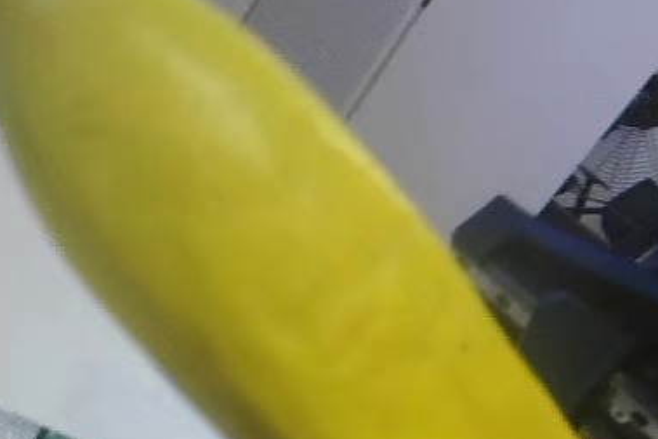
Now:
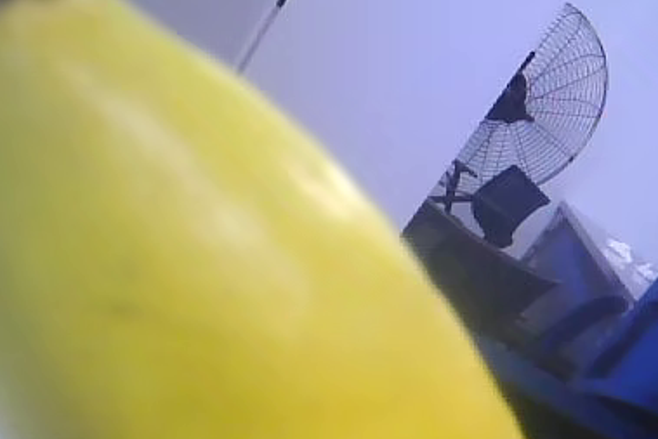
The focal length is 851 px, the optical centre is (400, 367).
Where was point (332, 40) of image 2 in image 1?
[468, 39]
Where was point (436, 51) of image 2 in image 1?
[571, 50]
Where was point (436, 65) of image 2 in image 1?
[570, 64]
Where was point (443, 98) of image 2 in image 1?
[575, 97]
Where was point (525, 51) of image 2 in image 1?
out of view
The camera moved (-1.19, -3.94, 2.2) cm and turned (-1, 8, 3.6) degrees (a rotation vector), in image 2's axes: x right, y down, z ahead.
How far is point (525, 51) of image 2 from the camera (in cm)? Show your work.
Same point in image 1: out of view, so can't triangulate
Estimated depth ≈ 150.1 cm
